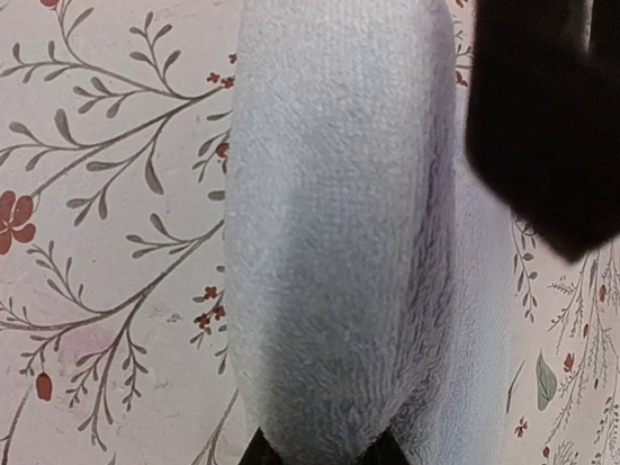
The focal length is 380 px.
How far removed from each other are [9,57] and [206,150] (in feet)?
0.249

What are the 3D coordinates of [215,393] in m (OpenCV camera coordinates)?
(-0.028, 0.048, 0.105)

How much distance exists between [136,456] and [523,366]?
165 millimetres

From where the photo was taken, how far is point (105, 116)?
0.328 feet

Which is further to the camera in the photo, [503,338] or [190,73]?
[503,338]

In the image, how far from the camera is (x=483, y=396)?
0.138m

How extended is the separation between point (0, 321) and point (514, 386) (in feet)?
0.662

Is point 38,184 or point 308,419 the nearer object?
point 308,419

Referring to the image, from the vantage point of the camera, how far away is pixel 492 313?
5.78 inches

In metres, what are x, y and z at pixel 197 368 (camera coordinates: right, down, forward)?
(-0.033, 0.040, 0.104)

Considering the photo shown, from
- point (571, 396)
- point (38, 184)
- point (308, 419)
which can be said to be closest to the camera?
point (308, 419)

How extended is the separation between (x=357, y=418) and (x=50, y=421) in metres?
0.089

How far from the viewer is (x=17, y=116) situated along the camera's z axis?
89mm

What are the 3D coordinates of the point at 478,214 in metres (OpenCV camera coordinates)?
(0.069, -0.007, 0.146)

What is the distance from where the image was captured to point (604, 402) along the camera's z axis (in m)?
0.189

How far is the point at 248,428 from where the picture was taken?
0.352 feet

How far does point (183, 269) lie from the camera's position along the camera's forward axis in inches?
4.16

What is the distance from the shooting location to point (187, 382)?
10.2 centimetres

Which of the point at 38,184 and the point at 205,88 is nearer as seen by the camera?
the point at 38,184

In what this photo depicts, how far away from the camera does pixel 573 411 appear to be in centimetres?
17.2

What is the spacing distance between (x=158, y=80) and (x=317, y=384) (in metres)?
0.098

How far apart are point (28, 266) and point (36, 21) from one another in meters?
0.080

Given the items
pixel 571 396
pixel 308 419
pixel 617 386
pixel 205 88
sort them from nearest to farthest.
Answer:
pixel 308 419 < pixel 205 88 < pixel 571 396 < pixel 617 386
